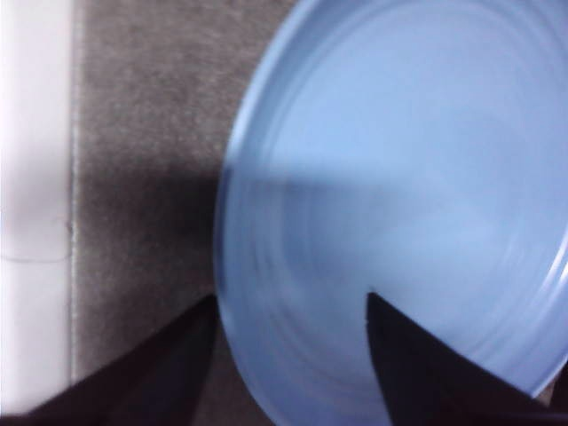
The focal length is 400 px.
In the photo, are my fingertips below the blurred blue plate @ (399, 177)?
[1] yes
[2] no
[1]

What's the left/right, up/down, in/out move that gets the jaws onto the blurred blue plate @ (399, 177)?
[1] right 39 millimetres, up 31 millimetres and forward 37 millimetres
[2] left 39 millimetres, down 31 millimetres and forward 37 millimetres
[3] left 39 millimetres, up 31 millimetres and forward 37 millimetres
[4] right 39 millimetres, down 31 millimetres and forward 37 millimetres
[1]

